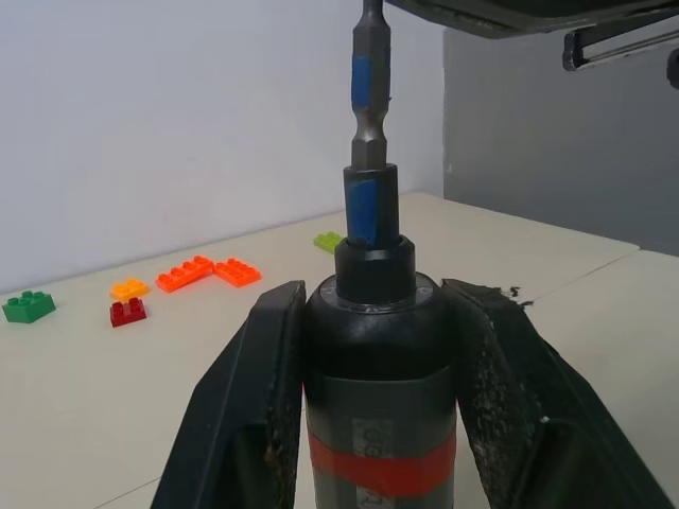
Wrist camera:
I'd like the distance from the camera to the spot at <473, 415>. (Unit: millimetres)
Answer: 78 millimetres
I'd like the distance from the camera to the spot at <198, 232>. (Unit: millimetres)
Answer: 620 millimetres
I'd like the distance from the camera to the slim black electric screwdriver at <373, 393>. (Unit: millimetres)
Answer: 78 millimetres
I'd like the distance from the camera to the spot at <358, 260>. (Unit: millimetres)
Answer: 81 millimetres
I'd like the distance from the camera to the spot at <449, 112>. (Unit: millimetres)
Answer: 792 millimetres
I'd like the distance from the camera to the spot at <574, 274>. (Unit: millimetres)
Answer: 436 millimetres
